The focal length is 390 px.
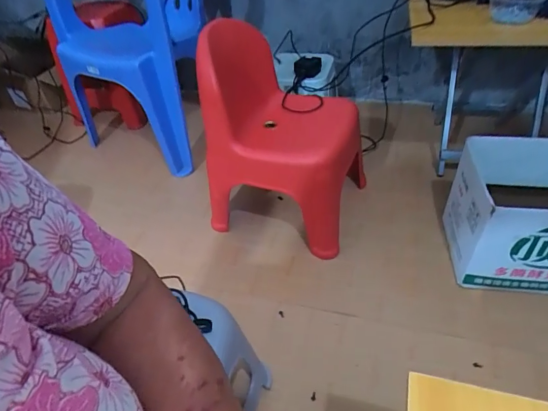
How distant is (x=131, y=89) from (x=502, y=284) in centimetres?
116.9

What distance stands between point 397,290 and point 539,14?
32.72 inches

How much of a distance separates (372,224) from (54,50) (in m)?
1.27

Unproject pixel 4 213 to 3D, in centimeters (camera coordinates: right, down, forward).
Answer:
(-13.1, 0.4, 19.0)

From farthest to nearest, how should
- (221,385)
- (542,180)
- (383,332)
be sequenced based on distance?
(542,180), (383,332), (221,385)

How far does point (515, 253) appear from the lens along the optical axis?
0.91 metres

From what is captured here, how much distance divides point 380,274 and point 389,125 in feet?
3.02

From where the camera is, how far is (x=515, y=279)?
972 millimetres

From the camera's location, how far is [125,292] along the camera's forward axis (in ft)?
0.89

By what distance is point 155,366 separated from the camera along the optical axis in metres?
0.25

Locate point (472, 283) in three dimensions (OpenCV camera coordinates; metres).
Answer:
(0.512, 0.202, 1.003)

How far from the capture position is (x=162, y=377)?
0.817ft

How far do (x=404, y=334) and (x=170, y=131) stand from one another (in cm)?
93.8

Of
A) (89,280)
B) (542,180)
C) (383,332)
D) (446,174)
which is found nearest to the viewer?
(89,280)

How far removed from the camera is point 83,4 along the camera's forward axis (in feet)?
4.27

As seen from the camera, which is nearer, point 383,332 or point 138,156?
point 383,332

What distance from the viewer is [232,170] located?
106.2 centimetres

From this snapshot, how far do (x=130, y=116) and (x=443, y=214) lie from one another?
1250mm

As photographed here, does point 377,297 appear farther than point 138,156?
No

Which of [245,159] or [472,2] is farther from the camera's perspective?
[472,2]

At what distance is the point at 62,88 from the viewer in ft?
4.94

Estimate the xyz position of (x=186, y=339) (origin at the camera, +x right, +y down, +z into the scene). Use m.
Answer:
(-0.060, 0.093, 0.269)

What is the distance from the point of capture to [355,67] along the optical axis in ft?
5.56
